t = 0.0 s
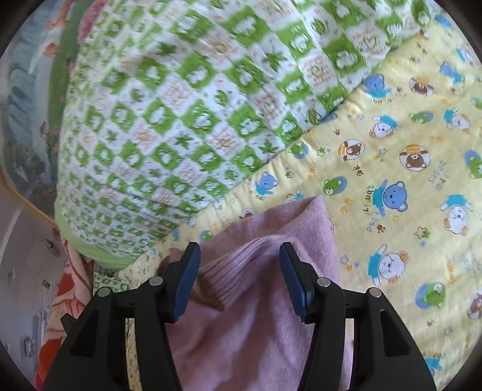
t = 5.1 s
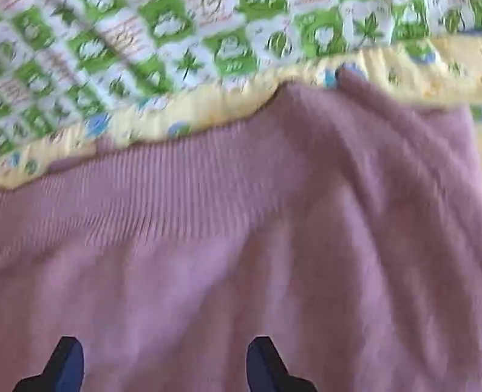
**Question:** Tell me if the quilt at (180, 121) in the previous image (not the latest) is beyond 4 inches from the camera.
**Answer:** yes

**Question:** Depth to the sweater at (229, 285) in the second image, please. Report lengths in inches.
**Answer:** 8.0

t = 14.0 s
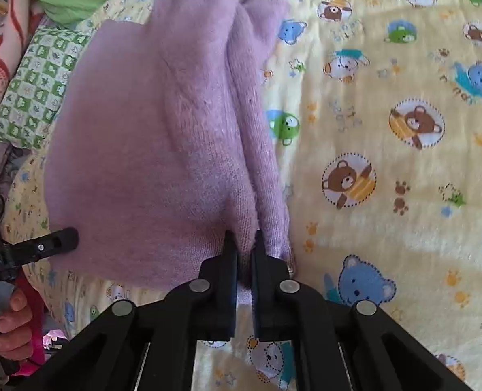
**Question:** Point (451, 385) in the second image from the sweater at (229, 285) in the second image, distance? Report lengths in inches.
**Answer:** 5.1

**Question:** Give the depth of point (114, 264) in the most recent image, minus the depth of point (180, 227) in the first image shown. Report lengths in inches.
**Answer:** -9.1

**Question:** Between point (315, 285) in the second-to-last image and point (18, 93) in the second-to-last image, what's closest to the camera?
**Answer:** point (315, 285) in the second-to-last image

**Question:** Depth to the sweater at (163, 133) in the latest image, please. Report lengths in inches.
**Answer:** 5.0

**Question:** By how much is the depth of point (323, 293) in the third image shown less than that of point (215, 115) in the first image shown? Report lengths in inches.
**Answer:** 4.6

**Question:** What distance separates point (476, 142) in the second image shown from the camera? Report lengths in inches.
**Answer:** 7.0

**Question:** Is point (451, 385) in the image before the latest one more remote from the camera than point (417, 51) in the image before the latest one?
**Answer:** no

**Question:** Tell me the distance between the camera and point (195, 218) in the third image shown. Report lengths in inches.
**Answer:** 4.8

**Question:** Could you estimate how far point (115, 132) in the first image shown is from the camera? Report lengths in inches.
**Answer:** 9.1

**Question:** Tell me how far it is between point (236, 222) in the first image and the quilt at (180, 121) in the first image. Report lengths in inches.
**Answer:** 6.3

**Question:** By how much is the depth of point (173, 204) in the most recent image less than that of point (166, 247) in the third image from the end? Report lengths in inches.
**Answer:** 11.2

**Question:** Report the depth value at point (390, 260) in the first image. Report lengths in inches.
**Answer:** 4.2

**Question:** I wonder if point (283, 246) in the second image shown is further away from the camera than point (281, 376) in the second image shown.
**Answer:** yes

